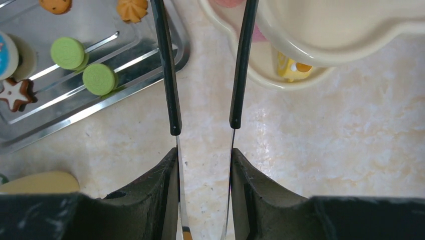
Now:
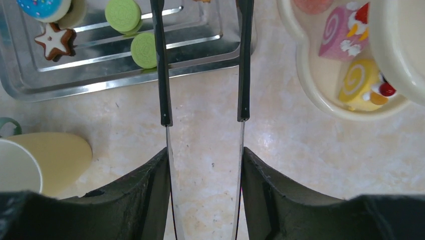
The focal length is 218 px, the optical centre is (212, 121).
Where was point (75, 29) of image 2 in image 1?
[31, 77]
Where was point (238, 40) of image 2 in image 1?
[175, 47]
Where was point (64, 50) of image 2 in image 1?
[26, 99]
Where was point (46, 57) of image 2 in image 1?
[12, 109]
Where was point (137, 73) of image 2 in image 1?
[96, 101]
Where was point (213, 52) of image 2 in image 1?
[156, 64]
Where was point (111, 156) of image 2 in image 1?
[95, 180]
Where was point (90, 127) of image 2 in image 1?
[69, 160]
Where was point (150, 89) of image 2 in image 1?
[112, 112]
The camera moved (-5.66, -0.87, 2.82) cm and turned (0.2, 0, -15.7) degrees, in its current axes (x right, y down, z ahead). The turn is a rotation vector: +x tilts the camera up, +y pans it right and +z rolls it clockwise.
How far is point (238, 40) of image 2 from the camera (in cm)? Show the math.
Match in image 1: (175, 47)
Lens distortion: small
With the camera's turn undone = (175, 47) rotated by (-0.2, 0, 15.7) degrees = (196, 41)
Disparity in x = 196 − 238 = -42 px
Pixels from centre = 196 − 212 = -16 px
Depth = (focal length × move right − pixels from centre × move ahead) ÷ disparity = (218 × (-5.66) − (-16) × 2.82) ÷ (-42) = (-1233.88 − (-45.12)) ÷ (-42) = -1188.76 ÷ (-42) = 28.3 cm
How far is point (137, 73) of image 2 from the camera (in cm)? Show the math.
Match in image 1: (96, 101)
Lens distortion: small
With the camera's turn undone = (96, 101) rotated by (-0.2, 0, 15.7) degrees = (106, 71)
Disparity in x = 106 − 137 = -31 px
Pixels from centre = 106 − 212 = -106 px
Depth = (focal length × move right − pixels from centre × move ahead) ÷ disparity = (218 × (-5.66) − (-106) × 2.82) ÷ (-31) = (-1233.88 − (-298.92)) ÷ (-31) = -934.96 ÷ (-31) = 30.2 cm
